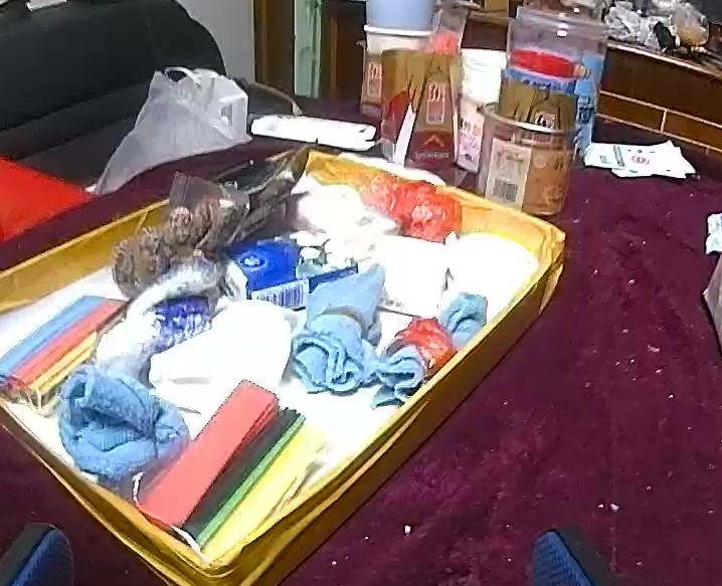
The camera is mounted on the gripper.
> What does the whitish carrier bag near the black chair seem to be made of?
Thin plastic
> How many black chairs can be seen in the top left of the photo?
One
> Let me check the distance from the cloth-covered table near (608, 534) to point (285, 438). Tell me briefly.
Around 14.5 cm, point to point.
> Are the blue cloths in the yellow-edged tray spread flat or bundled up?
Bundled up
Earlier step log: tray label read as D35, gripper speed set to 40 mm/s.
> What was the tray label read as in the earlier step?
D35
